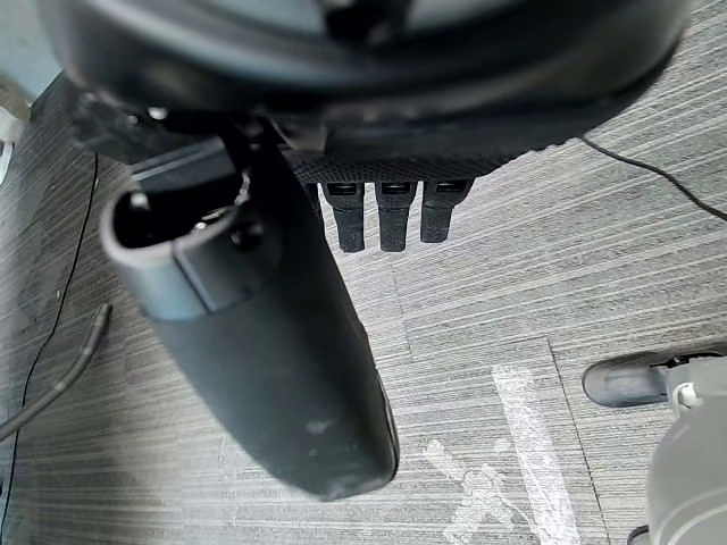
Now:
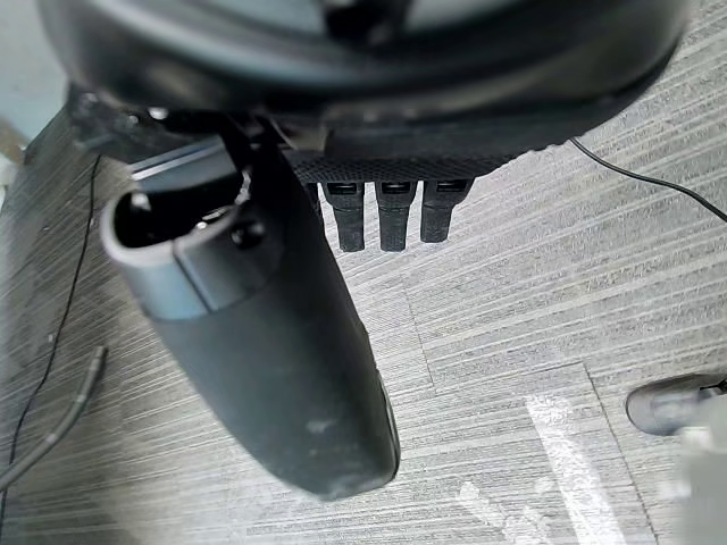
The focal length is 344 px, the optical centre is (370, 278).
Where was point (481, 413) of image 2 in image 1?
[451, 379]
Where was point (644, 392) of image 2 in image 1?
[600, 367]
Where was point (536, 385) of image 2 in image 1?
[503, 356]
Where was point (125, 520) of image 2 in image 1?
[128, 463]
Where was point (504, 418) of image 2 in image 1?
[472, 384]
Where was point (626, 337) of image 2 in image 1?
[589, 315]
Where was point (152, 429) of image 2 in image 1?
[154, 382]
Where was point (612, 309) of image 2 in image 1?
[579, 288]
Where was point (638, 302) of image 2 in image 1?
[604, 283]
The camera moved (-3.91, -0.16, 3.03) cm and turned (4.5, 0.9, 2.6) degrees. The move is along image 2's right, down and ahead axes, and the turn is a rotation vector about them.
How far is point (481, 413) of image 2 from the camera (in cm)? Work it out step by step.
Match in image 1: (451, 379)
Lens distortion: small
Without the rotation = (451, 379) rotated by (-4.5, -0.9, -2.6) degrees = (453, 405)
Disparity in x = 453 − 481 = -28 px
Pixels from centre = 453 − 370 = 83 px
Depth = (focal length × move right − pixels from centre × move ahead) / disparity = (344 × (-3.91) − 83 × 3.03) / (-28) = (-1345.04 − 251.49) / (-28) = -1596.53 / (-28) = 57.0 cm
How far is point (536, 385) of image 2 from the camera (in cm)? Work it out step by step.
Match in image 1: (503, 356)
Lens distortion: small
Without the rotation = (503, 356) rotated by (-4.5, -0.9, -2.6) degrees = (504, 378)
Disparity in x = 504 − 536 = -32 px
Pixels from centre = 504 − 370 = 134 px
Depth = (focal length × move right − pixels from centre × move ahead) / disparity = (344 × (-3.91) − 134 × 3.03) / (-32) = (-1345.04 − 406.02) / (-32) = -1751.06 / (-32) = 54.7 cm
